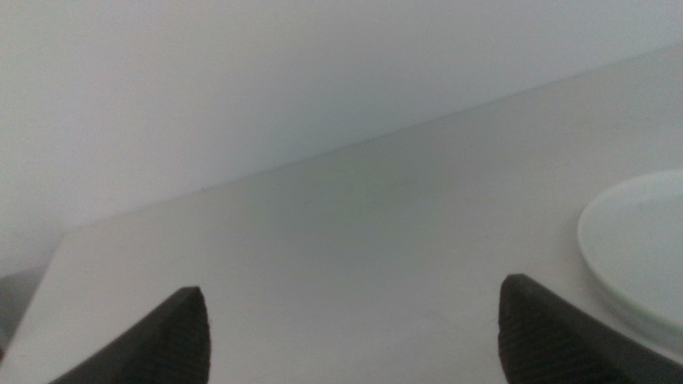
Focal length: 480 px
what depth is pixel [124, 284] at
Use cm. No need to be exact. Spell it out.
fifty centimetres
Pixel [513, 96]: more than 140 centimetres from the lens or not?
no
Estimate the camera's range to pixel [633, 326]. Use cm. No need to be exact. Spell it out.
thirty-one centimetres
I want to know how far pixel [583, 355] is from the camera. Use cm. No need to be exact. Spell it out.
eight centimetres
